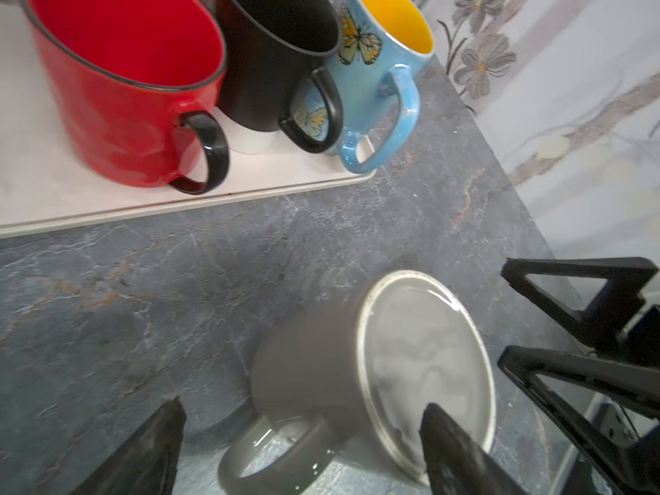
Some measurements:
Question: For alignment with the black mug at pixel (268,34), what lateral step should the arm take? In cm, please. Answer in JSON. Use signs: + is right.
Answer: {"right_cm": -1.7}

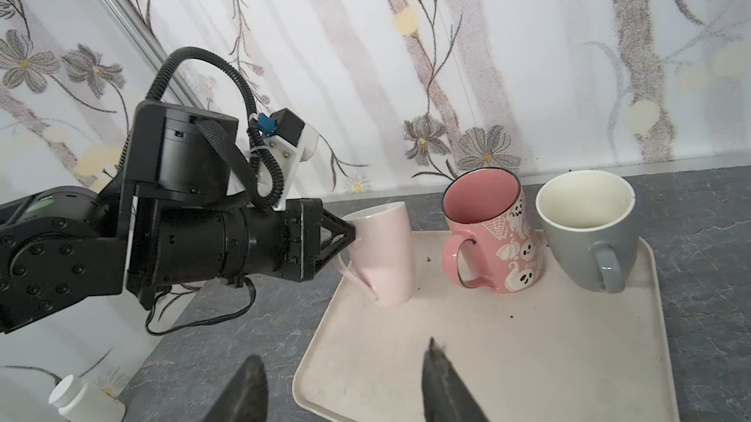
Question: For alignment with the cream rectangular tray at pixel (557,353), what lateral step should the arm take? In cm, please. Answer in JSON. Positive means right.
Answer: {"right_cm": 21.5}

